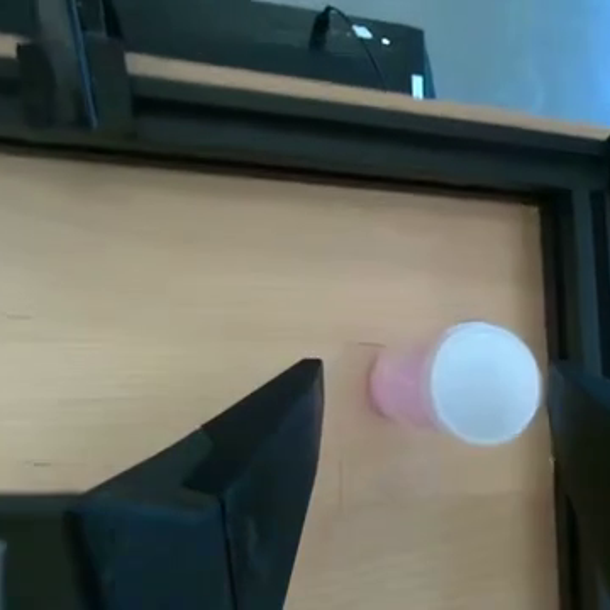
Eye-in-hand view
1. To help someone find the black frame rail near <53, 100>, should I tell them to look right of the white cap near <485, 373> in the image?
(A) yes (B) no
B
2. A mislabeled point sits on the black frame rail near <53, 100> although it was supposed to mark the white cap near <485, 373>. Is the mistake an offset to the right or left?
(A) left (B) right
A
